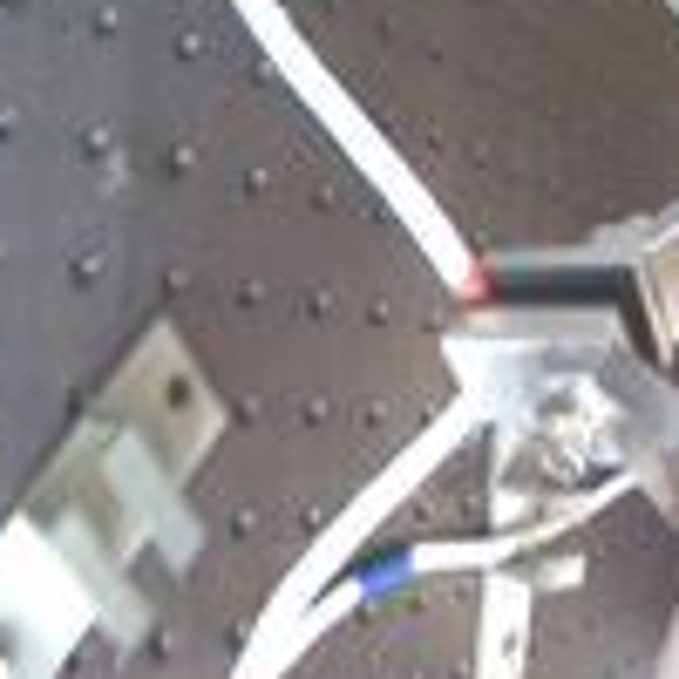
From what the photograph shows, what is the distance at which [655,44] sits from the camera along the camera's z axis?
37.2 centimetres

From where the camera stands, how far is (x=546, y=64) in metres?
0.297

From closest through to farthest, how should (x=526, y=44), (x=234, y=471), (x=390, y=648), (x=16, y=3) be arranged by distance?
(x=16, y=3) → (x=234, y=471) → (x=390, y=648) → (x=526, y=44)

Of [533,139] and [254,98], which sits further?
[533,139]

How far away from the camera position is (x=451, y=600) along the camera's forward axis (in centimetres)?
25.5

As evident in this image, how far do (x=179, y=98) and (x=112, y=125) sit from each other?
0.021 m

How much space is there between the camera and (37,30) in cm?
16.0

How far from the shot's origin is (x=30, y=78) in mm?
159

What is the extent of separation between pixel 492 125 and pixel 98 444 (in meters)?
0.178

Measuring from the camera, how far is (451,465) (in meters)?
0.255

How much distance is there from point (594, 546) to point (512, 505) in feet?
0.234

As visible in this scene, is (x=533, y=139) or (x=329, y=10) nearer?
(x=329, y=10)

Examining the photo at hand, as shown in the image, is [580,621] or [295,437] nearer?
[295,437]

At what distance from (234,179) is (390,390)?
0.249 ft

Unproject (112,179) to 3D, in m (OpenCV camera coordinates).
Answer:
(-0.058, -0.031, 0.174)

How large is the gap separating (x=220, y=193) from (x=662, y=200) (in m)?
0.277

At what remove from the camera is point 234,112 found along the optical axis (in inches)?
7.75

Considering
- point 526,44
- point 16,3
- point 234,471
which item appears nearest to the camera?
point 16,3

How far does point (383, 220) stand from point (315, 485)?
0.227ft

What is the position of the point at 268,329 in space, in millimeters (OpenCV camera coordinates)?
(-21, -2, 205)

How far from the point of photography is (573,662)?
1.021 ft

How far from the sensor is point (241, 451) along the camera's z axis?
0.198 meters

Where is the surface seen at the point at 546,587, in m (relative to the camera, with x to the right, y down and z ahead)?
(0.077, 0.069, 0.253)
